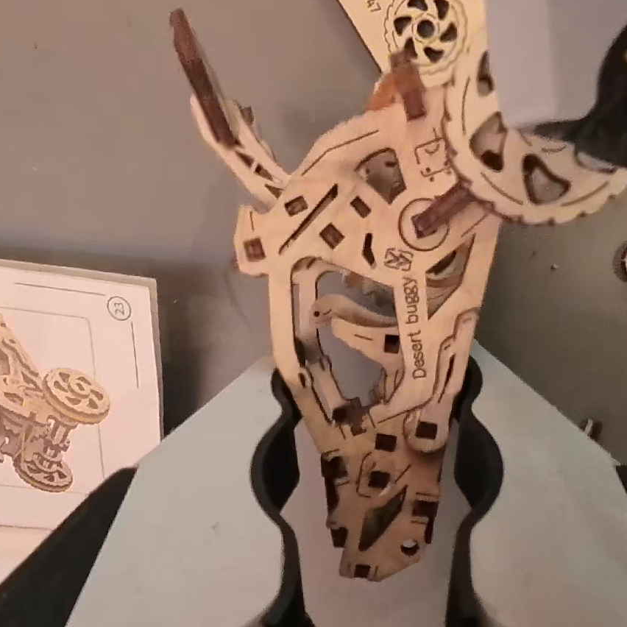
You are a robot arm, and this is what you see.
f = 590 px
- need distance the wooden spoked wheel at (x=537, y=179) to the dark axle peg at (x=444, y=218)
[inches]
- They're about 0.8in apart.
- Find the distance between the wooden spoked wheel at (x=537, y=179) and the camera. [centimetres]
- It's 9.3cm away.
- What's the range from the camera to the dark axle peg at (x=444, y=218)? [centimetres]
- The depth is 10.8cm.
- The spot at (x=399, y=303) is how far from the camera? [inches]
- It's 4.5in away.
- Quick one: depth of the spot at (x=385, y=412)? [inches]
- About 4.6in from the camera.
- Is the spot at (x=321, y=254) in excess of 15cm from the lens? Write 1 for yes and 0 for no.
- 0
